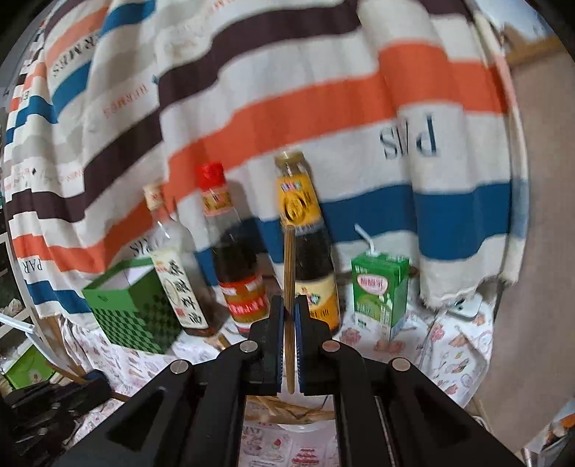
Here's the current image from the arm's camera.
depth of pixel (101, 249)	34 centimeters.
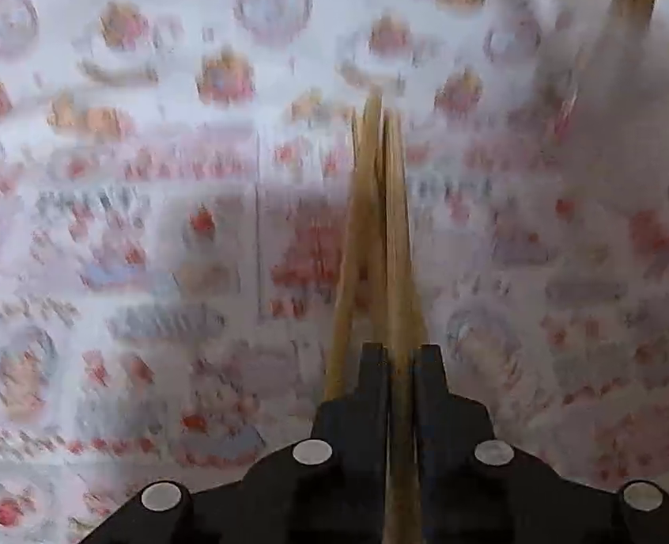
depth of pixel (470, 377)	17 centimeters.
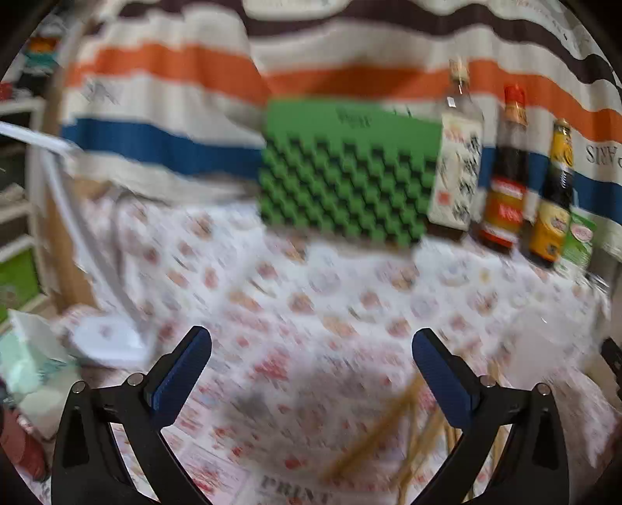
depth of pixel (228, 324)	30 centimeters.
